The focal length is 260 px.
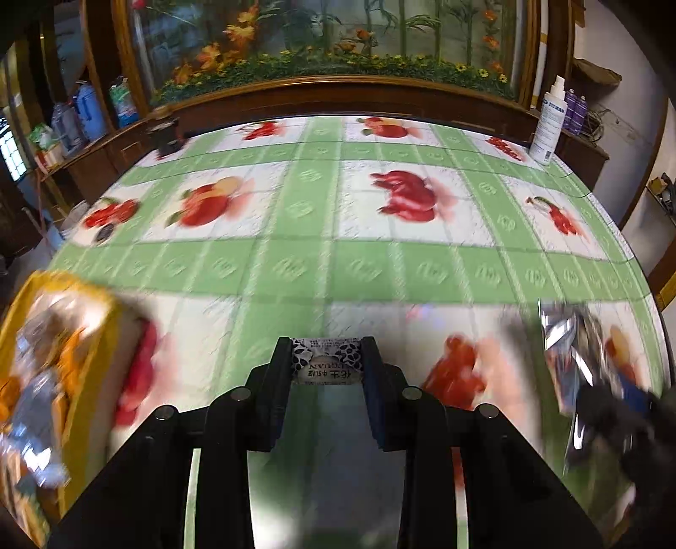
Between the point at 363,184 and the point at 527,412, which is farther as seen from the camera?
the point at 363,184

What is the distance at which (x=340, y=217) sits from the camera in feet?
0.705

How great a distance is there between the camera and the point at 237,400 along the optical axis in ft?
0.225

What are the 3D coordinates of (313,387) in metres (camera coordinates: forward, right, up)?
(0.130, -0.006, -0.059)

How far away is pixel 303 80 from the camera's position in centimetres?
79.5

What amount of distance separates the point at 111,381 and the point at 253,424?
0.128m

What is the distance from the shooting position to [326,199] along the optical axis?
0.758 ft

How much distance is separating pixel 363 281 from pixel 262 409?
119mm

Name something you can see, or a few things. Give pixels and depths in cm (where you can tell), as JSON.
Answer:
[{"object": "white spray bottle", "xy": [547, 127]}, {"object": "small black-and-white wrapped snack", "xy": [326, 365], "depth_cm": 10.7}, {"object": "silver packet", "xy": [566, 338]}, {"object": "yellow snack bag", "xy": [70, 356]}, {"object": "green fruit-print tablecloth", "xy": [338, 262], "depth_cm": 18.4}]

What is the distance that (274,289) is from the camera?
172 mm

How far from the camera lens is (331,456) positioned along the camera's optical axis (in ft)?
0.350

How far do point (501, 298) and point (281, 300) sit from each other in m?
0.155

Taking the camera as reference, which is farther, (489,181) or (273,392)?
(489,181)

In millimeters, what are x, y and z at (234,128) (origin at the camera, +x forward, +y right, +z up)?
(388, -160, 263)

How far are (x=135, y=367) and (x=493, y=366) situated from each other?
0.760ft

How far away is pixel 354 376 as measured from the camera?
0.352ft

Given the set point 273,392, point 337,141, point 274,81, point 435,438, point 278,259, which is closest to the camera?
point 435,438

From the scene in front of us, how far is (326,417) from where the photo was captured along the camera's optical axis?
0.392 ft
